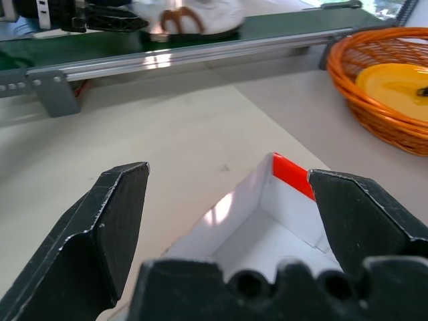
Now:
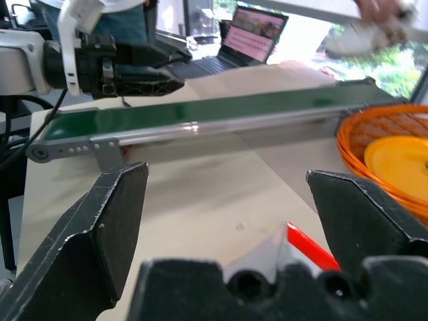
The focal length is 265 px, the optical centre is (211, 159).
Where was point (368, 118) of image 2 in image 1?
[357, 44]
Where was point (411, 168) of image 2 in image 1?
[401, 97]
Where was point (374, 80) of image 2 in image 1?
[360, 3]
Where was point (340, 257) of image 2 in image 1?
on the gripper
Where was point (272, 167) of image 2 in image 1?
[254, 104]
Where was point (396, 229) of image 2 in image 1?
on the gripper
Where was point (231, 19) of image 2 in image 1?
out of view
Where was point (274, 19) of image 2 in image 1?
out of view
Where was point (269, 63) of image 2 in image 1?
out of view
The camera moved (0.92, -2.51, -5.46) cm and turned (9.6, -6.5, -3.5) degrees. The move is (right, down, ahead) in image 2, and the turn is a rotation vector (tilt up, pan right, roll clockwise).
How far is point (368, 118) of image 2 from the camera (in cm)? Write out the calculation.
Match in image 1: (357, 44)
Lens distortion: small
With the camera's turn undone = (357, 44) rotated by (-9.6, 6.5, 3.5) degrees = (395, 97)
Parallax in x = 395 - 368 = 27 px
Pixels from centre = 395 - 211 = 184 px
Depth = (focal length * move right - pixels from centre * move ahead) / parallax = (265 * 0.92 - 184 * (-5.46)) / 27 = (243.8 - (-1004.64)) / 27 = 1248.44 / 27 = 46.2 cm
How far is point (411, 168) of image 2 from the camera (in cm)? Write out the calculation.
Match in image 1: (401, 97)
Lens distortion: small
With the camera's turn undone = (401, 97) rotated by (-9.6, 6.5, 3.5) degrees = (448, 152)
Parallax in x = 448 - 411 = 37 px
Pixels from centre = 448 - 211 = 237 px
Depth = (focal length * move right - pixels from centre * move ahead) / parallax = (265 * 0.92 - 237 * (-5.46)) / 37 = (243.8 - (-1294.02)) / 37 = 1537.82 / 37 = 41.6 cm
